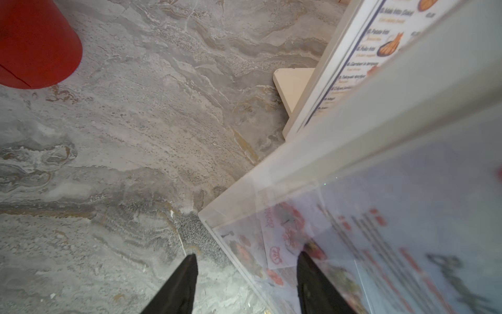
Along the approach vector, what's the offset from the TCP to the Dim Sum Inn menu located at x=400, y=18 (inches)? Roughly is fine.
4 inches.
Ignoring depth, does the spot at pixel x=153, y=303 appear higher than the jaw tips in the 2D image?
No.
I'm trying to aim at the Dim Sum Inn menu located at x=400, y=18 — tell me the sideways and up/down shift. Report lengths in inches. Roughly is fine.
Right: 5 inches and up: 5 inches.
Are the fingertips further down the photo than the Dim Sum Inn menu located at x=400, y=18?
Yes.
